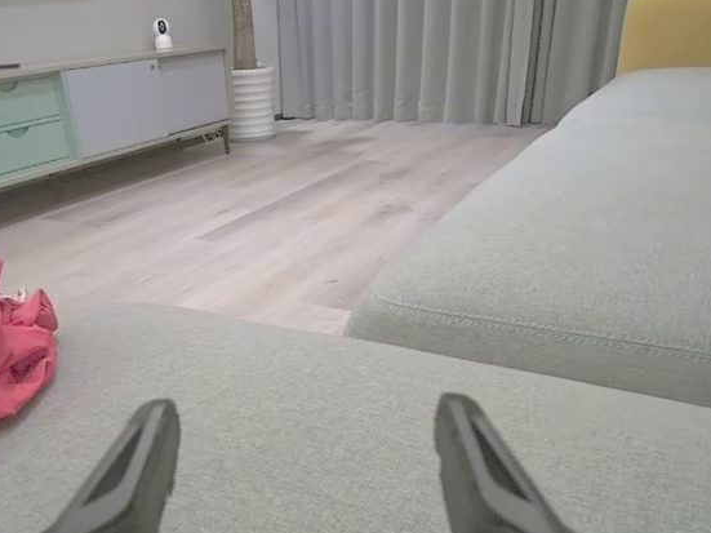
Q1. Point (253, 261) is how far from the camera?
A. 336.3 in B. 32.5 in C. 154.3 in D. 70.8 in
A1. D

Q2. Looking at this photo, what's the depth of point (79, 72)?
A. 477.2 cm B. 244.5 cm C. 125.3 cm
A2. B

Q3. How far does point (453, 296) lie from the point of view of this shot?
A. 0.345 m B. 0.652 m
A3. B

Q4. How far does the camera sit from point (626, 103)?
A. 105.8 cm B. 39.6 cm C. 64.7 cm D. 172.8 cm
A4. D

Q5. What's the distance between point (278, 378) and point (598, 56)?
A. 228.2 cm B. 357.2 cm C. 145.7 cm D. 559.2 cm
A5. B

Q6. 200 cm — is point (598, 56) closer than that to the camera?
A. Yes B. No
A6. B

